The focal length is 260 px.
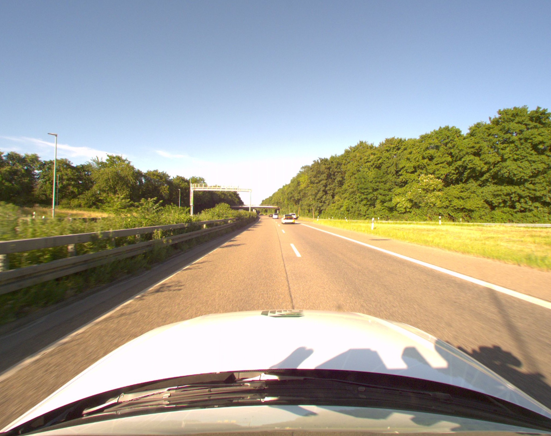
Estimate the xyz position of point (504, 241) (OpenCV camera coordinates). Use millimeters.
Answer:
(12556, 1256, 13940)

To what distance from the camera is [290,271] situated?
22.5 feet

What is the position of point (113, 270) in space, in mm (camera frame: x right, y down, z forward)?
(-3800, 1227, 6162)

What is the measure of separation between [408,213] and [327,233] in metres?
27.6

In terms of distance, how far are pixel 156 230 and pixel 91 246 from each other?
2.37 metres

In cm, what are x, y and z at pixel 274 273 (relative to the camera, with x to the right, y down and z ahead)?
(-2, 142, 678)

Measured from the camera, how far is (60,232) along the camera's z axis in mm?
5525

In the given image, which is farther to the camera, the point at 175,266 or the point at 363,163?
the point at 363,163

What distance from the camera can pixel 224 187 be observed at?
70.2 metres

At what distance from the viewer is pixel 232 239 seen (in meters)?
15.8

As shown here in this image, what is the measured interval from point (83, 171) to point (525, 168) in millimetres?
98328

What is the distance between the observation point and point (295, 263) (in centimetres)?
792

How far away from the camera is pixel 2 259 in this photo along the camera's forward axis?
14.3 ft

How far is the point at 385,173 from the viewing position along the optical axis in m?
43.5

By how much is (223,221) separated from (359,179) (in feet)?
102

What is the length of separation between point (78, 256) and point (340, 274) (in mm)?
5673

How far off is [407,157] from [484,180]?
10.3 meters

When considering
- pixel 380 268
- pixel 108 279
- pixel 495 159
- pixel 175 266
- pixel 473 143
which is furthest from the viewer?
pixel 473 143

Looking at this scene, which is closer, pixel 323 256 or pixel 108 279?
pixel 108 279

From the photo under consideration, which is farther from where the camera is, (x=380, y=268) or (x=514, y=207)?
(x=514, y=207)

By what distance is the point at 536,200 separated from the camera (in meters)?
31.4

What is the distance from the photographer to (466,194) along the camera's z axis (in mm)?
33390

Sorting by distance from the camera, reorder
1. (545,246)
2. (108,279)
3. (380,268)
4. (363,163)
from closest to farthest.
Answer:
(108,279)
(380,268)
(545,246)
(363,163)
